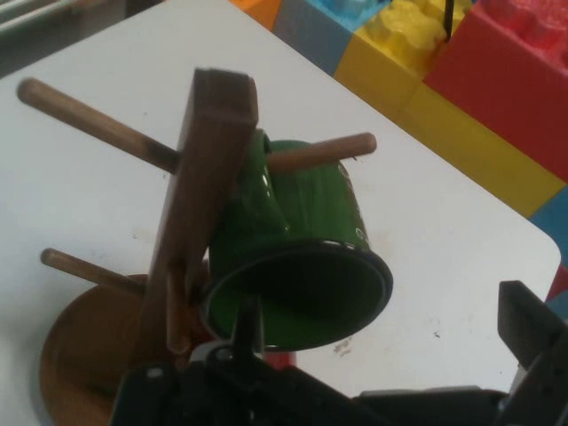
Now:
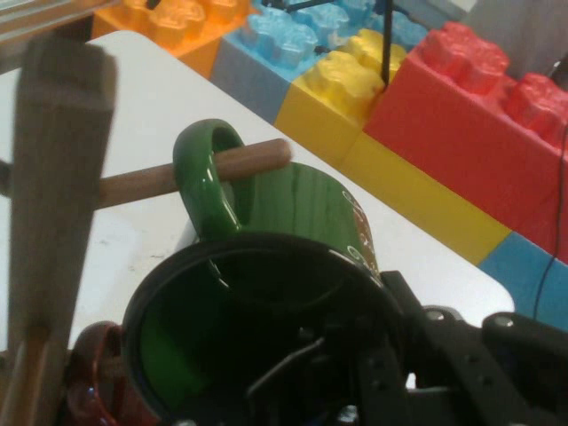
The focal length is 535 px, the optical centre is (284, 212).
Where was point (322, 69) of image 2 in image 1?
[384, 19]
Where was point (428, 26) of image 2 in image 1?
out of view
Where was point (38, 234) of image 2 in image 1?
[191, 201]
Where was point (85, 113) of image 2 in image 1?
[239, 125]
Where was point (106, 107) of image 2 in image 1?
[251, 121]
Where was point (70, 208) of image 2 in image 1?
[216, 184]
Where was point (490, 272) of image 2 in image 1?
[541, 224]
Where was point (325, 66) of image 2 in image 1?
[387, 15]
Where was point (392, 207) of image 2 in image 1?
[448, 158]
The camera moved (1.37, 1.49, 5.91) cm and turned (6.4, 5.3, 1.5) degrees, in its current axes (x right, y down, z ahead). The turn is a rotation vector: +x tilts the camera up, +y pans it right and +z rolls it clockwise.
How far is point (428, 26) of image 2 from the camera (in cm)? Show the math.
Match in image 1: out of view, so can't triangulate
Depth by eye ≈ 130.1 cm
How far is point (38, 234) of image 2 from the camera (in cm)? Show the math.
Match in image 1: (191, 201)
Lens distortion: small
Without the rotation = (191, 201) rotated by (-6.4, -5.3, -1.5) degrees = (139, 264)
Shift in x = 139 - 38 = 101 px
Pixels from centre = 139 - 284 = -145 px
Depth = (focal length * move right - pixels from centre * move ahead) / shift = (535 * 1.37 - (-145) * 5.91) / 101 = (732.95 - (-856.95)) / 101 = 1589.9 / 101 = 15.7 cm
